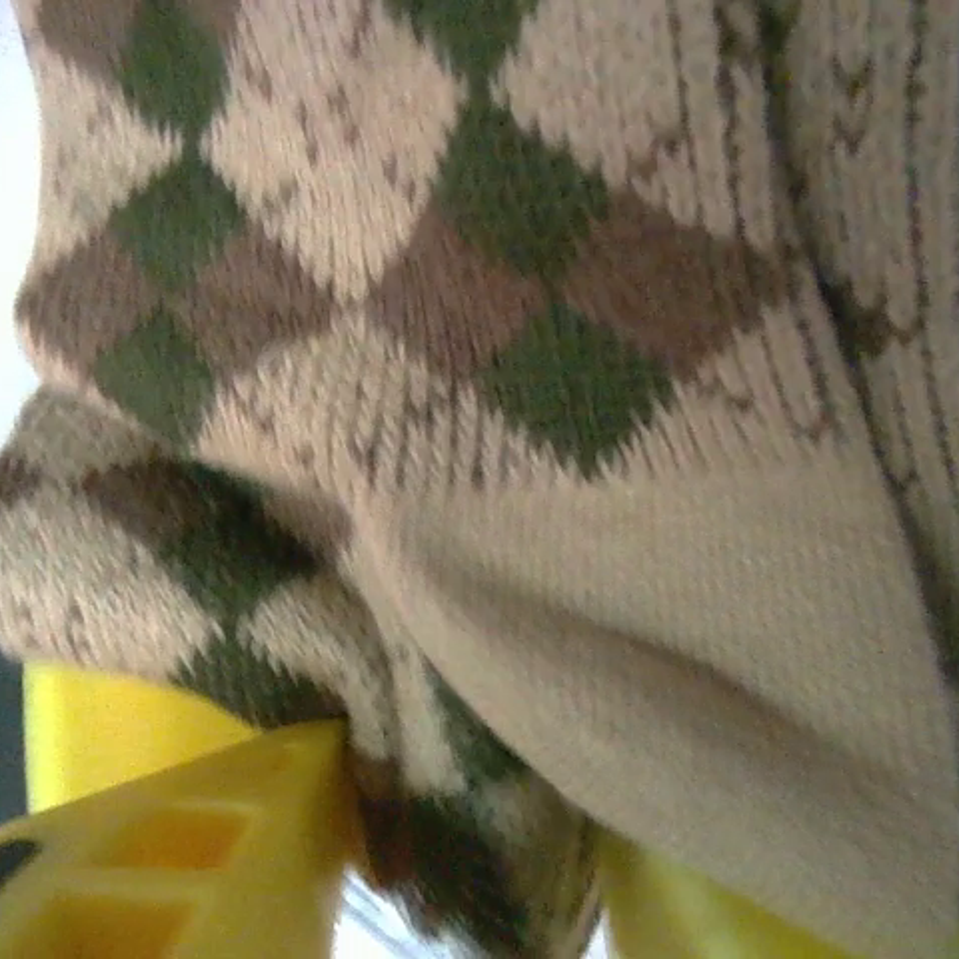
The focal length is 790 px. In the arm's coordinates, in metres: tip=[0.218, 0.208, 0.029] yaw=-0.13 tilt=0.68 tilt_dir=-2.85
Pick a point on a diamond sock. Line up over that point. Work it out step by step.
Diamond sock: at (486, 400)
Going straight down, the gripper lands at: (473, 760)
Error right in the image ≈ -0.004 m
Error up in the image ≈ 0.047 m
Image right, in the arm's axes = (cos(yaw), sin(yaw)) = (cos(-0.13), sin(-0.13)) = (0.992, -0.130)
Image up, in the arm's axes = (-sin(yaw), cos(yaw)) = (0.130, 0.992)
Move = error right × image right + error up × image up = -0.004 × (0.992, -0.130) + 0.047 × (0.130, 0.992) = (0.002, 0.047) m
New position = tip + move = (0.218, 0.208) + (0.002, 0.047) = (0.220, 0.255) m
Distance to move = √(0.002² + 0.047²) = 0.047 m
Lined up to begin with (within 0.02 m)? 0.047 ≥ 0.02, so no
